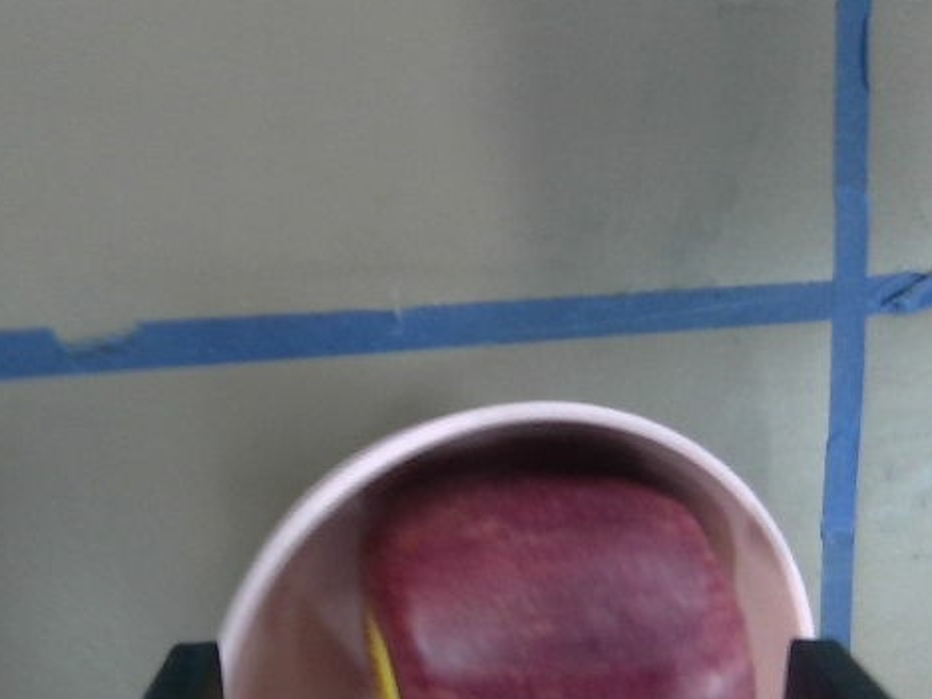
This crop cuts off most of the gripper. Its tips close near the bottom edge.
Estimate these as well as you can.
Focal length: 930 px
To face the apple head-on, the hand should translate 0.009 m to the right and 0.009 m up.
The camera is separated from the apple by 0.153 m.
